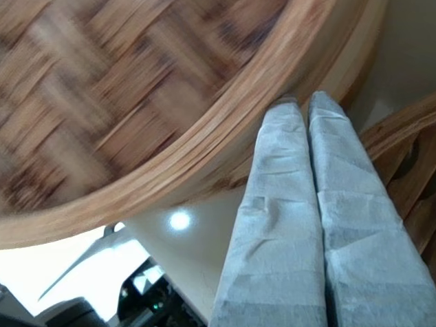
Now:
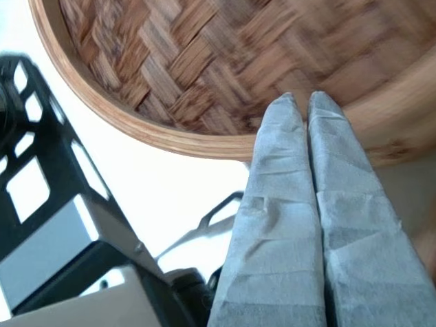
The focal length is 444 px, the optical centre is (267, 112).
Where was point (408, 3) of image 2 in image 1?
[188, 38]
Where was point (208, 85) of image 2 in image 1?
out of view
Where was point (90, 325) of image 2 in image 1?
out of view
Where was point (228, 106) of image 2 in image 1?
out of view
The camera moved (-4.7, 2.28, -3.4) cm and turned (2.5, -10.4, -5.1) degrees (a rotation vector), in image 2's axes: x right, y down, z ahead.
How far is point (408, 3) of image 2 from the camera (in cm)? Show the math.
Match in image 1: (188, 38)
Lens distortion: small
With the camera's turn undone = (188, 38) rotated by (-2.5, 10.4, 5.1) degrees = (275, 56)
Disparity in x = 275 − 408 = -133 px
Pixels from centre = 275 − 267 = 8 px
Depth = (focal length × move right − pixels from centre × move ahead) ÷ disparity = (444 × (-4.7) − 8 × (-3.4)) ÷ (-133) = (-2086.8 − (-27.2)) ÷ (-133) = -2059.6 ÷ (-133) = 15.5 cm
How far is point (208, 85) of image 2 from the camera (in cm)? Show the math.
Match in image 1: out of view, so can't triangulate
Depth by eye ≈ 18.7 cm
